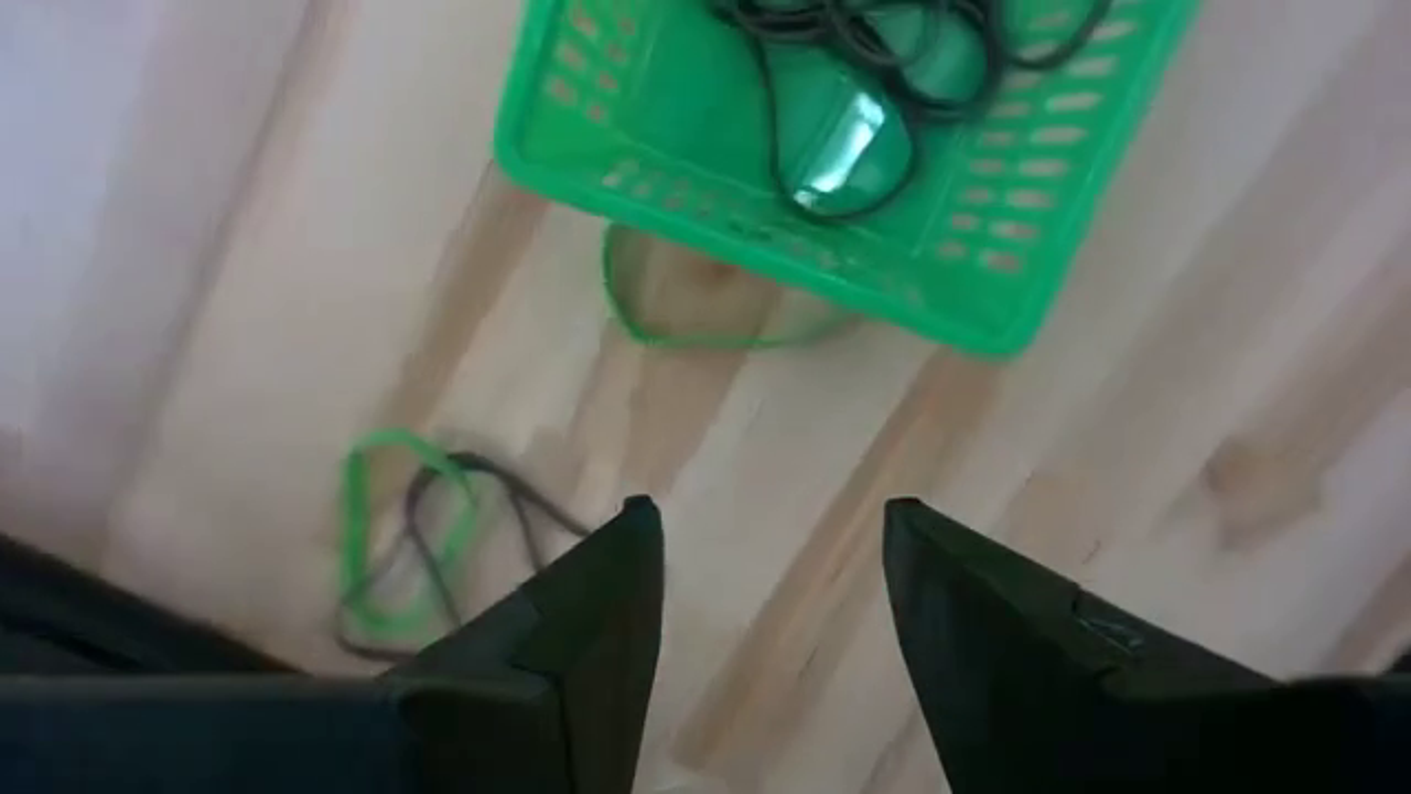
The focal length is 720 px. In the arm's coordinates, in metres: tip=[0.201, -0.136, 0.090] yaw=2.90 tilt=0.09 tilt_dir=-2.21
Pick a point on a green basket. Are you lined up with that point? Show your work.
Green basket: at (629, 135)
Where the gripper would land: (735, 378)
Offset right in the picture ≈ -0.028 m
Offset up in the picture ≈ 0.066 m
Picture right, in the arm's axes = (cos(yaw), sin(yaw)) = (cos(2.90), sin(2.90)) = (-0.971, 0.239)
Picture up, in the arm's axes = (-sin(yaw), cos(yaw)) = (-0.239, -0.971)
Move = offset right · picture right + offset up · picture up = -0.028 · (-0.971, 0.239) + 0.066 · (-0.239, -0.971) = (0.011, -0.071) m
Target = tip + move = (0.201, -0.136) + (0.011, -0.071) = (0.212, -0.207) m
Length of the move = √(0.011² + (-0.071)²) = 0.072 m
Lined up (within 0.02 m)? 0.072 ≥ 0.02, so no
